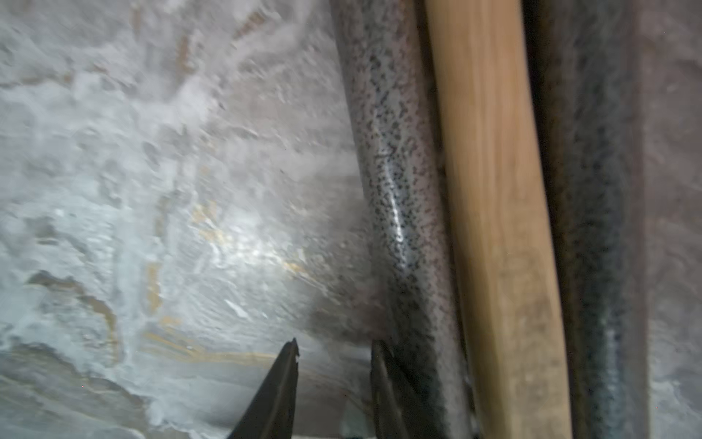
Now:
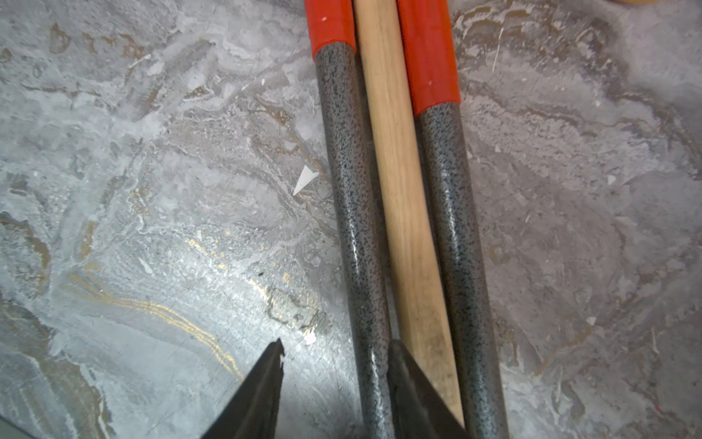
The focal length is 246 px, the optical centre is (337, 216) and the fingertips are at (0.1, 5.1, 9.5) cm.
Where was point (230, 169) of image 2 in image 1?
[329, 147]
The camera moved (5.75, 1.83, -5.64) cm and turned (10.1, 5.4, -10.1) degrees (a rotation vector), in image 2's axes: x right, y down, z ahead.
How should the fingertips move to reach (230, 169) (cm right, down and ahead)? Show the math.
Same point in image 1: (329, 147)
Lens distortion: small
Without the rotation = (329, 147) rotated by (-10.1, -5.4, 10.1) degrees = (315, 189)
Parallax in x = 315 - 230 = 85 px
Pixels from centre = 315 - 337 = -22 px
Depth = (focal length × move right - pixels from centre × move ahead) / parallax = (246 × 5.75 - (-22) × (-5.64)) / 85 = (1414.5 - 124.08) / 85 = 1290.42 / 85 = 15.2 cm
Right of the camera ≈ -6.6 cm
Down from the camera ≈ -2.7 cm
Offset = (right, down, depth) - fingertips = (-6.6, -2.7, 15.2) - (0.1, 5.1, 9.5) = (-6.7, -7.8, 5.7) cm
Would closing now pinch that exact spot? no
